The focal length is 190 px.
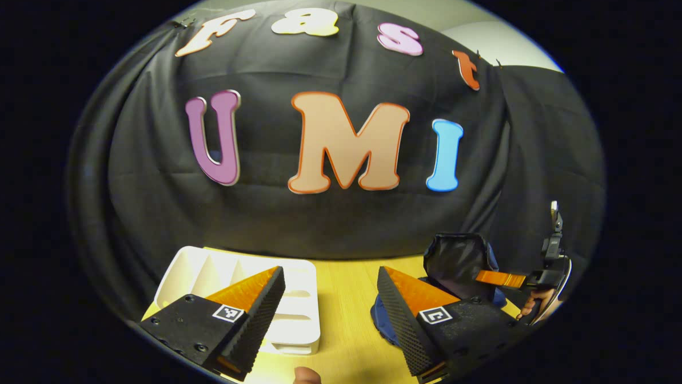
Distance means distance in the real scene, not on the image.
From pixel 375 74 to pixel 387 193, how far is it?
0.23 meters

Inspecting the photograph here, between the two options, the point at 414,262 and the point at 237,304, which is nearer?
the point at 237,304

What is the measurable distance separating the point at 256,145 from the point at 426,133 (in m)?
0.29

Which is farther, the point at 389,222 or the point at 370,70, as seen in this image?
the point at 389,222

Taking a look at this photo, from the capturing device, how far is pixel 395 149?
279 millimetres

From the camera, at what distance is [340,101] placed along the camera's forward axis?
0.811 feet

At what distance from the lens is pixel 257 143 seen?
27.5cm

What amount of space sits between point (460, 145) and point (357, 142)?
0.664 feet

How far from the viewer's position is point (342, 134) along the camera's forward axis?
0.27m

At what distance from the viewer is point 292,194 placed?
309 mm

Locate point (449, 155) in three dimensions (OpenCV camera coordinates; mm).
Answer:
(198, -74, 284)

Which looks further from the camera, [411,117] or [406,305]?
[411,117]

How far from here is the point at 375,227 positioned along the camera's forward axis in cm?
32.6

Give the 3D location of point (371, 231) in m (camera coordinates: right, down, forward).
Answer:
(0.058, 0.083, 0.329)

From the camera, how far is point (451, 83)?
252 mm

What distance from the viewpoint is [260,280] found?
0.360 feet

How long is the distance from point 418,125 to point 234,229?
0.43m

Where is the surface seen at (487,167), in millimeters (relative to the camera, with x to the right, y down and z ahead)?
(321, -58, 300)

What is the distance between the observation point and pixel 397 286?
0.330 feet

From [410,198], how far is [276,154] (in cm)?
24.5

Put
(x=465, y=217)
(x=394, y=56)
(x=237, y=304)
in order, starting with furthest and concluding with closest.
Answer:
(x=465, y=217)
(x=394, y=56)
(x=237, y=304)

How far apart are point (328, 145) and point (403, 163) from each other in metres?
0.13

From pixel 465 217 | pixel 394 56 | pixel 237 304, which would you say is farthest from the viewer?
pixel 465 217
